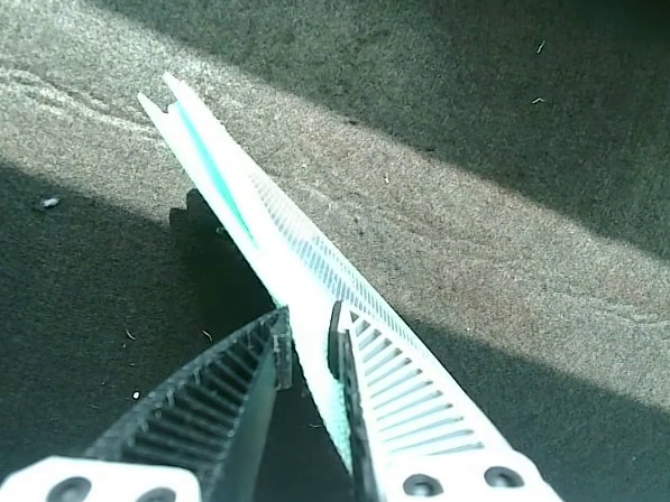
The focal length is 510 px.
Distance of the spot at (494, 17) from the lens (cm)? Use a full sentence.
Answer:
In camera coordinates, the spot at (494, 17) has a depth of 31.5 cm.
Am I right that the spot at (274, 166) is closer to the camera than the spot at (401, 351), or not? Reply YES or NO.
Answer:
NO
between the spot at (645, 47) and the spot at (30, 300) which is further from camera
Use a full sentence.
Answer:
Of the spot at (645, 47) and the spot at (30, 300), the one sitting further away is the spot at (645, 47).
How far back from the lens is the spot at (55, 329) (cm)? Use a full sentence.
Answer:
The spot at (55, 329) lies at roughly 25.4 cm from the camera.
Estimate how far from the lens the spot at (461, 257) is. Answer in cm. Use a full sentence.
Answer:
Measured from the camera, the spot at (461, 257) is 31.7 cm away.
